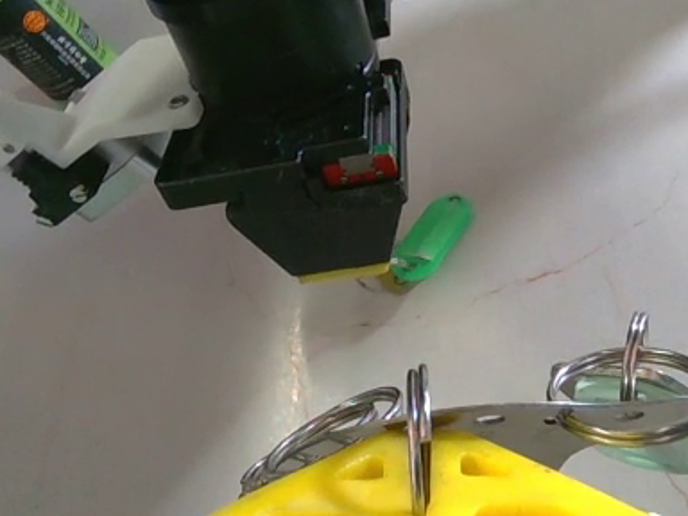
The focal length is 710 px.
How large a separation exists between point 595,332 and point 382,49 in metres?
0.198

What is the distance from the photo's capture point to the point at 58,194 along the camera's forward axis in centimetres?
23.3

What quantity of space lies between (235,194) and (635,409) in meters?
0.120

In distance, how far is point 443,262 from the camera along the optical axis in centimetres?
29.8

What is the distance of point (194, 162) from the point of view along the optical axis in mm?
197

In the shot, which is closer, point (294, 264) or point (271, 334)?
point (294, 264)

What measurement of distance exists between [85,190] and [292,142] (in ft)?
0.267

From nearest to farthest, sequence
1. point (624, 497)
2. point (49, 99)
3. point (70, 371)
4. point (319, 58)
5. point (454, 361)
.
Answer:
point (319, 58)
point (624, 497)
point (454, 361)
point (70, 371)
point (49, 99)

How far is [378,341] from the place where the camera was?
29.3cm

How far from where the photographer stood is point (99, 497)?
1.032 ft

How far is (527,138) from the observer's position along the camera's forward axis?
310mm

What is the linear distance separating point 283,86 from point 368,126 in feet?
0.089

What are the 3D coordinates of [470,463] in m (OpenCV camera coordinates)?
(0.015, 0.024, 0.083)

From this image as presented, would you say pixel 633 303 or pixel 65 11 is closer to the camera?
pixel 633 303

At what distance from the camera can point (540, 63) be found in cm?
32.7

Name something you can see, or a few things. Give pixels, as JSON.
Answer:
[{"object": "silvery wire keyring", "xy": [416, 400]}]

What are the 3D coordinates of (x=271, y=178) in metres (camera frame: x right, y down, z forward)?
(-0.019, -0.021, 0.190)

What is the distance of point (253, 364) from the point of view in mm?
314
